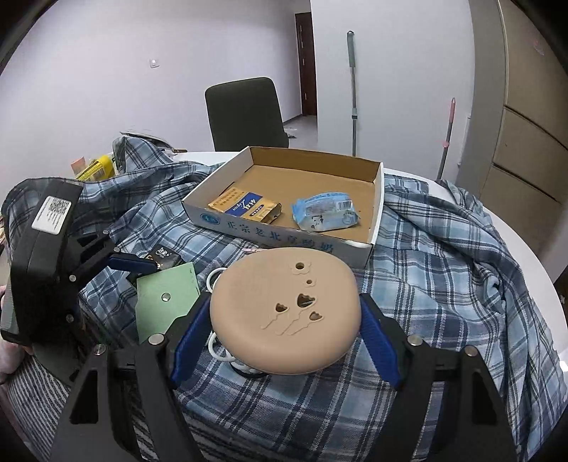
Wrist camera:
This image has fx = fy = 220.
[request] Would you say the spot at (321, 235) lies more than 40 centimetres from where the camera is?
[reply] No.
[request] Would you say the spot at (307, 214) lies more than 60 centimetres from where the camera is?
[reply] No.
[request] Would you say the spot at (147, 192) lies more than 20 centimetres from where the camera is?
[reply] Yes.
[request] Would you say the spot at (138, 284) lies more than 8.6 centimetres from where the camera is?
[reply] Yes.
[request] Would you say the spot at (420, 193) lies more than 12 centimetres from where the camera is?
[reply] Yes.
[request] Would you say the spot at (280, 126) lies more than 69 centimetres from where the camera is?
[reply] Yes.
